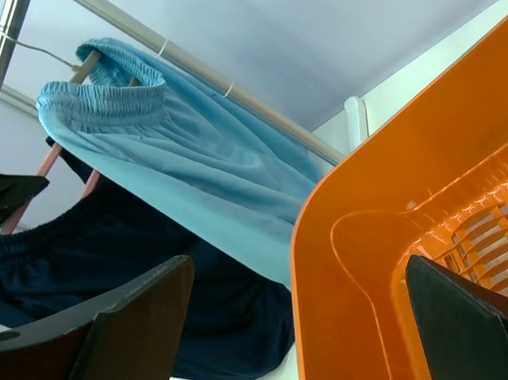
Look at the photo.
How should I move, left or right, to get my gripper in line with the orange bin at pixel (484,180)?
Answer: right
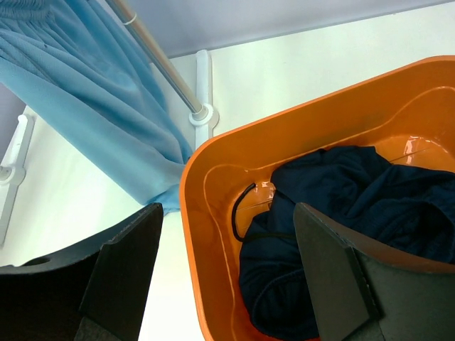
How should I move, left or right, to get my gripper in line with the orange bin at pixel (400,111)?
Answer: right
